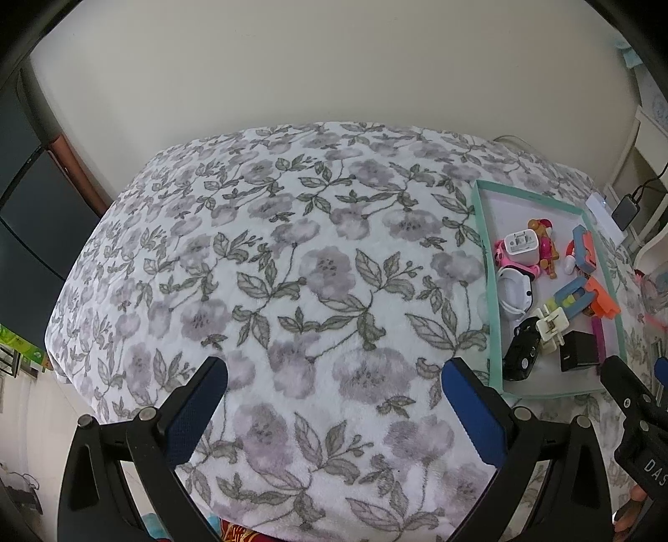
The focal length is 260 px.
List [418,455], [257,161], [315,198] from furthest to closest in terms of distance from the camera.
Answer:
1. [257,161]
2. [315,198]
3. [418,455]

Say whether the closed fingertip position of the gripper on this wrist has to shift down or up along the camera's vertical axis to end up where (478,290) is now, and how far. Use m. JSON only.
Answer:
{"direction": "up", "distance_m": 0.030}

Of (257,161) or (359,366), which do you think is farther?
(257,161)

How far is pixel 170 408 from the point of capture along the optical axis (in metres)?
0.07

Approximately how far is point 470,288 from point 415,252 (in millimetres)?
80

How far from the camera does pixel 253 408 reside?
0.23 m

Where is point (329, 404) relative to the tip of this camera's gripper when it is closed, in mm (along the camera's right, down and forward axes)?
(-3, 78, 96)

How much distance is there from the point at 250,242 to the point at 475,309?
0.976 feet

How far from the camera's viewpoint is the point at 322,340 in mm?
259

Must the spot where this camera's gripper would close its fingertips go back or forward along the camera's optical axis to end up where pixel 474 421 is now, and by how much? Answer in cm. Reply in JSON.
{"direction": "back", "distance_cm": 5.6}

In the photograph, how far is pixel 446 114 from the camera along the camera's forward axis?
42.7 centimetres

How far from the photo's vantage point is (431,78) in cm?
36.7

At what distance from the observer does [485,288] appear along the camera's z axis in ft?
0.86

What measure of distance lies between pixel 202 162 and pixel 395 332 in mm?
557

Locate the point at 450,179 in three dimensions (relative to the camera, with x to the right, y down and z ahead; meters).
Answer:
(0.187, -0.169, 0.352)

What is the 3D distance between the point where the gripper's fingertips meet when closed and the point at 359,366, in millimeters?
122

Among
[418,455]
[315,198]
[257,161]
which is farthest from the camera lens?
[257,161]

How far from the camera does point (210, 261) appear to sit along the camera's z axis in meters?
0.33

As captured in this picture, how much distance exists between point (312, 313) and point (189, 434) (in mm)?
210

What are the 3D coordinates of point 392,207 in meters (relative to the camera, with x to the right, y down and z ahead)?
(0.083, -0.110, 0.337)

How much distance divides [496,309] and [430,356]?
0.08m

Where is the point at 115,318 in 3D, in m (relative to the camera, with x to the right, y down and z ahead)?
(-0.361, 0.053, 0.310)

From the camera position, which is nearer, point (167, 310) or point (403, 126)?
point (167, 310)

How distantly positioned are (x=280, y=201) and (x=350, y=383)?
0.28m

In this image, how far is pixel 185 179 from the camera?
471 mm

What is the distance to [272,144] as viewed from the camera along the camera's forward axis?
474 millimetres

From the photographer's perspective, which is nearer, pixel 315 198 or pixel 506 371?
pixel 506 371
